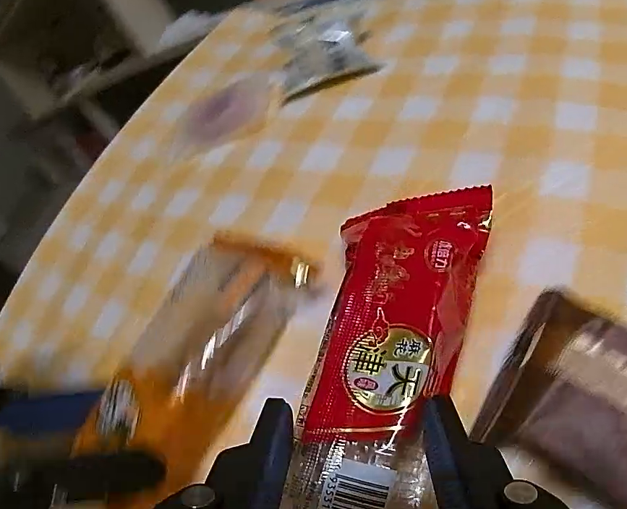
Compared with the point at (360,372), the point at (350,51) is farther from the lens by 115 millimetres.
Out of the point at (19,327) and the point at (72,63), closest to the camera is the point at (19,327).
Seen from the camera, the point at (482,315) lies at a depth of 135 millimetres.
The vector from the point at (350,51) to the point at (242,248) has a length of 139 millimetres.
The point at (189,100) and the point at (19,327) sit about 199 millimetres from each other.
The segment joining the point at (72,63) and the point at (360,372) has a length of 1180 millimetres.
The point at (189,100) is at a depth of 310 millimetres.
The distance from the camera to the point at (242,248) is 177 millimetres.
